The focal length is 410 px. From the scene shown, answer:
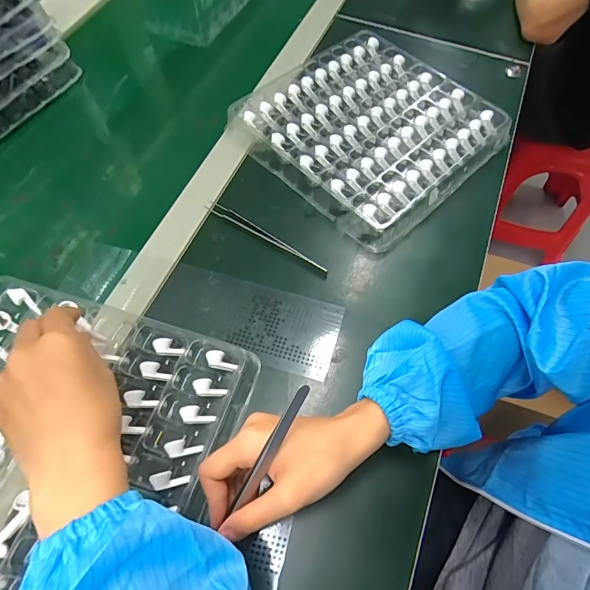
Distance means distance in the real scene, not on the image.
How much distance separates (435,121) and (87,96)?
0.490m

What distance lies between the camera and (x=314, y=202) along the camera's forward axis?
1.527 ft

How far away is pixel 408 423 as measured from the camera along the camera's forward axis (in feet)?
0.938

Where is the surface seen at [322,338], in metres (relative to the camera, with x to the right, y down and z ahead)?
(0.027, 0.041, 0.385)

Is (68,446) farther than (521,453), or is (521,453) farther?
(521,453)

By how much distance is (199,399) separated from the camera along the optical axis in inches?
13.36

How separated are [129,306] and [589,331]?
1.282 feet

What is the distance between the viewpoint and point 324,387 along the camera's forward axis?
0.363 m

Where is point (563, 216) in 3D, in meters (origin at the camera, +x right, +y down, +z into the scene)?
(0.903, -0.262, 1.307)

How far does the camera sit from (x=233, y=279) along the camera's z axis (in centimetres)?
42.0

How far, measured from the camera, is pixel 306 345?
0.384 m

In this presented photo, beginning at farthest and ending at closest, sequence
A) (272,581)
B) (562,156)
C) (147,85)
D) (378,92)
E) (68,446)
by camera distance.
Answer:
(562,156), (147,85), (378,92), (272,581), (68,446)

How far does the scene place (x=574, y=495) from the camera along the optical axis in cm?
27.8

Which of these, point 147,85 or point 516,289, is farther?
point 147,85

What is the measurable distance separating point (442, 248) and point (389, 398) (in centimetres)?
21.0

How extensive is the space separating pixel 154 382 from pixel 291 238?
0.194m

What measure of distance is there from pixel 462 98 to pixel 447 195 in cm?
14.3

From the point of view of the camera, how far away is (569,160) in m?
0.959

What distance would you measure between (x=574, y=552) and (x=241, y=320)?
0.327 meters

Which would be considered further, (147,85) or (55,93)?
(147,85)

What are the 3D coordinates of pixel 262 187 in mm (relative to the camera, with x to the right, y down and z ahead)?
(-35, -123, 483)

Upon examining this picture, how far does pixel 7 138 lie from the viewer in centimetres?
56.5

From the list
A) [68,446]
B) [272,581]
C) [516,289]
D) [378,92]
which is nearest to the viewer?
[68,446]
